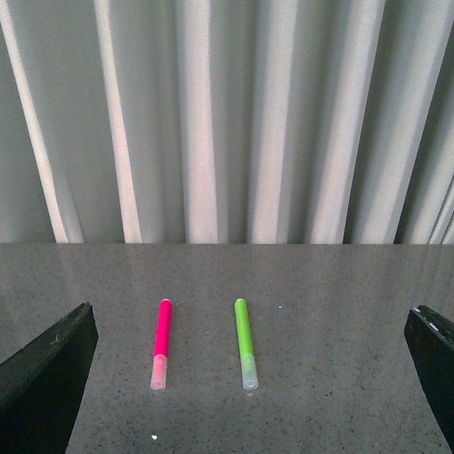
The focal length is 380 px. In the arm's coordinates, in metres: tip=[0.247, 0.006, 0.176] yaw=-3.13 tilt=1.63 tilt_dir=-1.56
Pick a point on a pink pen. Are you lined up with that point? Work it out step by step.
Pink pen: at (164, 325)
Going straight down, the gripper lands: below the image
Error right in the image ≈ -0.077 m
Error up in the image ≈ 0.285 m
Image right, in the arm's axes = (cos(yaw), sin(yaw)) = (cos(-3.13), sin(-3.13)) = (-1.000, -0.012)
Image up, in the arm's axes = (-sin(yaw), cos(yaw)) = (0.012, -1.000)
Move = error right × image right + error up × image up = -0.077 × (-1.000, -0.012) + 0.285 × (0.012, -1.000) = (0.080, -0.284) m
New position = tip + move = (0.247, 0.006) + (0.080, -0.284) = (0.327, -0.278) m
Length of the move = √(0.080² + (-0.284)²) = 0.295 m
Lined up (within 0.02 m)? 0.295 ≥ 0.02, so no
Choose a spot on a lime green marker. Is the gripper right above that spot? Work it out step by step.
Lime green marker: at (246, 350)
Going straight down, the gripper lands: below the image
Error right in the image ≈ 0.022 m
Error up in the image ≈ 0.245 m
Image right, in the arm's axes = (cos(yaw), sin(yaw)) = (cos(-3.13), sin(-3.13)) = (-1.000, -0.012)
Image up, in the arm's axes = (-sin(yaw), cos(yaw)) = (0.012, -1.000)
Move = error right × image right + error up × image up = 0.022 × (-1.000, -0.012) + 0.245 × (0.012, -1.000) = (-0.019, -0.245) m
New position = tip + move = (0.247, 0.006) + (-0.019, -0.245) = (0.228, -0.239) m
Length of the move = √((-0.019)² + (-0.245)²) = 0.246 m
Lined up (within 0.02 m)? 0.246 ≥ 0.02, so no
